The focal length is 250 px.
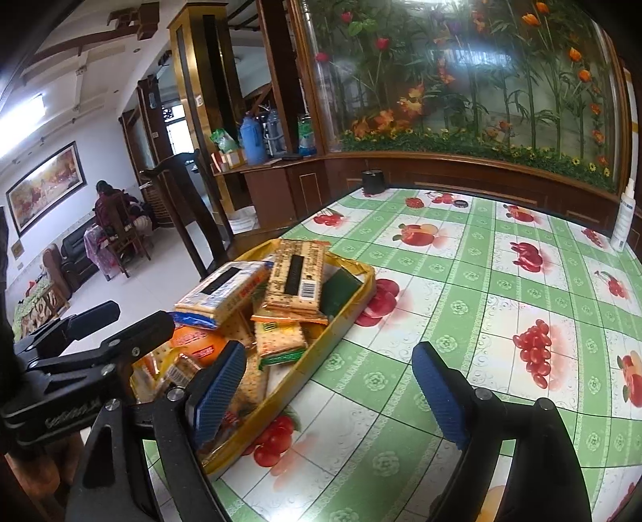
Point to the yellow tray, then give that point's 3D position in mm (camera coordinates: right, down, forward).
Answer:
(317, 357), at (-10, 76, 223)

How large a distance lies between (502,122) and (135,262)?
3.96 metres

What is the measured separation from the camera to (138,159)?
3083 millimetres

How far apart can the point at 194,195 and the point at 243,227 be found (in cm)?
90.6

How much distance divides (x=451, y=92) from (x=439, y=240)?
40.43 inches

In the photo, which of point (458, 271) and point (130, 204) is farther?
point (130, 204)

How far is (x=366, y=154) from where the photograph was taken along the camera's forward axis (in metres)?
1.22

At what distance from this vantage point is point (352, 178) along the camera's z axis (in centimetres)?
137.1

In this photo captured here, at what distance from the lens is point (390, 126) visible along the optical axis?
1103 mm

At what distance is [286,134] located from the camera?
1405mm

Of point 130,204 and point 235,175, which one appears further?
point 130,204

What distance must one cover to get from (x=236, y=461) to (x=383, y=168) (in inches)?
53.57

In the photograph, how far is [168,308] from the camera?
65.75 inches

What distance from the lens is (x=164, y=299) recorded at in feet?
5.84

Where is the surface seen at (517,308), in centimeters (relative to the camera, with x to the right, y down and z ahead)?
(23.3, 4.0, 23.5)

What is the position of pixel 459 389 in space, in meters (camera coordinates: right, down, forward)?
(0.048, 0.041, 0.073)

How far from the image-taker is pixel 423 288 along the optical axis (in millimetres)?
301

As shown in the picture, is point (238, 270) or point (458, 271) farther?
point (458, 271)
